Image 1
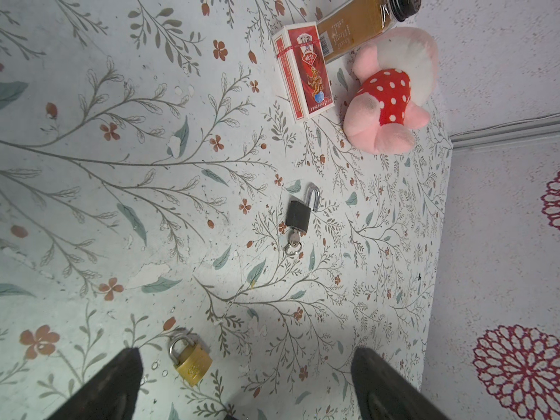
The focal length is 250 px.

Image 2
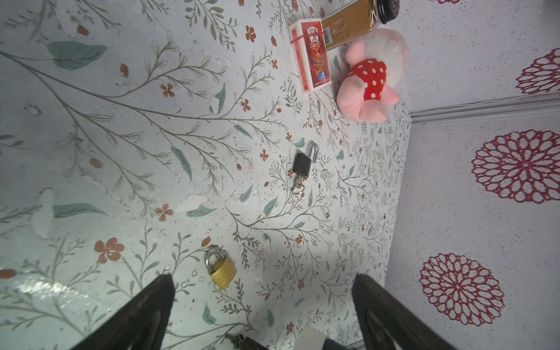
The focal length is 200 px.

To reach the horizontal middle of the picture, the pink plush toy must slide left.
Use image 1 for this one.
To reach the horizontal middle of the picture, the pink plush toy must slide left.
